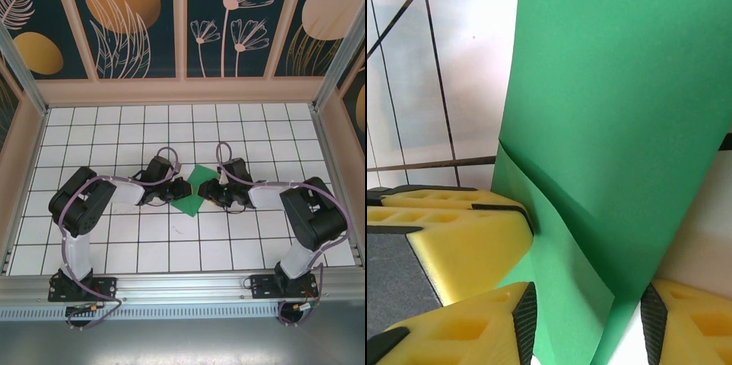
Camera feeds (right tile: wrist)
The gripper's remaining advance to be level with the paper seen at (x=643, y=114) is 1.2 centimetres.
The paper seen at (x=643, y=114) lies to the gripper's right.
